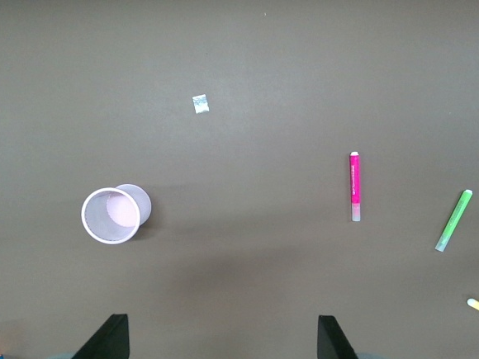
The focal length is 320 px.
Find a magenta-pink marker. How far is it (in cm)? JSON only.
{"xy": [354, 157], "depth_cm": 59.1}
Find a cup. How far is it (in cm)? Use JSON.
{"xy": [114, 212], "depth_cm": 58.3}
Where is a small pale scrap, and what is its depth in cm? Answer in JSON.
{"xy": [201, 101], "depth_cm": 56.5}
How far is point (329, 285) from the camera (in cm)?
64.0
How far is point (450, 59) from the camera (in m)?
0.574
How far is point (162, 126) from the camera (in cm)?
56.9
